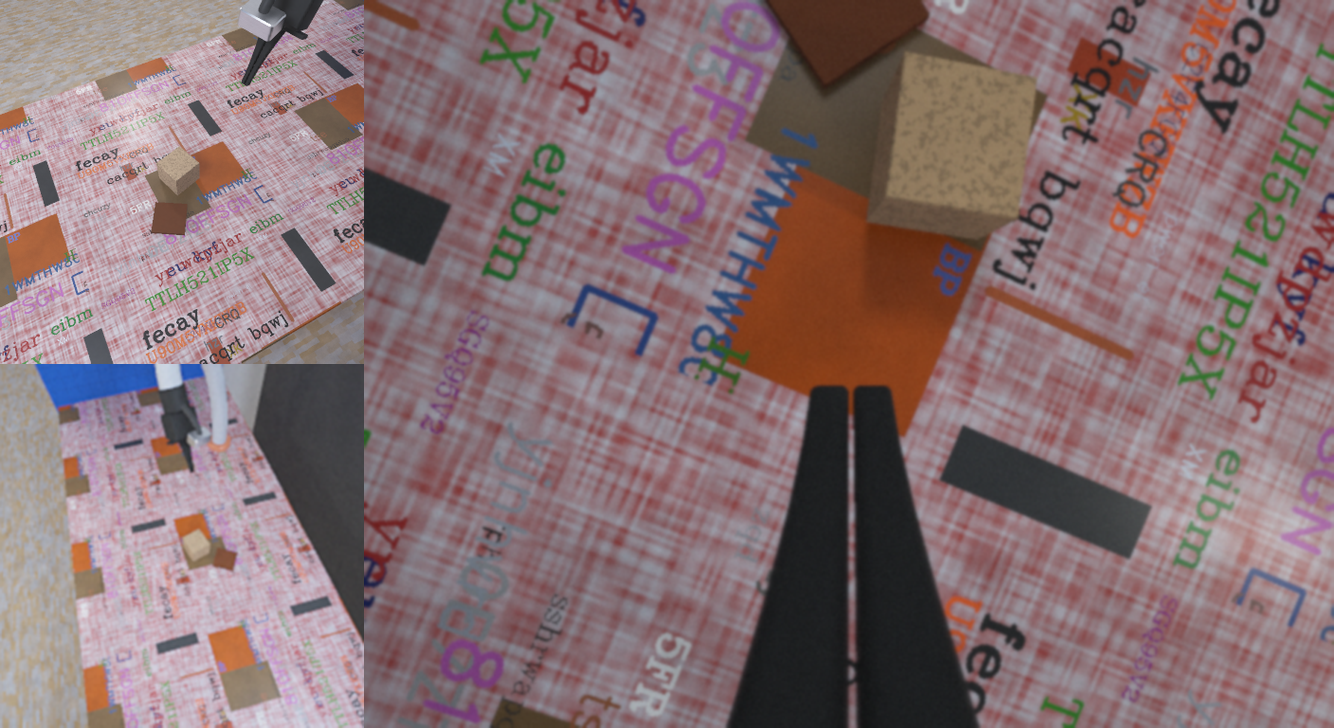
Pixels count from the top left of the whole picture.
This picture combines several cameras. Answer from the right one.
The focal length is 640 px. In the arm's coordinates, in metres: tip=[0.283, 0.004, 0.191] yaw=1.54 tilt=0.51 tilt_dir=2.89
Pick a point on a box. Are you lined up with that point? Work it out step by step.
Box: at (951, 148)
Where the gripper would land: (797, 361)
Offset right in the picture ≈ 0.065 m
Offset up in the picture ≈ 0.094 m
Picture right, in the arm's axes = (cos(yaw), sin(yaw)) = (cos(1.54), sin(1.54)) = (0.031, 1.000)
Picture up, in the arm's axes = (-sin(yaw), cos(yaw)) = (-1.000, 0.031)
Move = offset right × picture right + offset up × picture up = 0.065 × (0.031, 1.000) + 0.094 × (-1.000, 0.031) = (-0.092, 0.068) m
Target = tip + move = (0.283, 0.004) + (-0.092, 0.068) = (0.191, 0.072) m
Distance to move = √((-0.092)² + 0.068²) = 0.114 m
Lined up (within 0.02 m)? 0.114 ≥ 0.02, so no
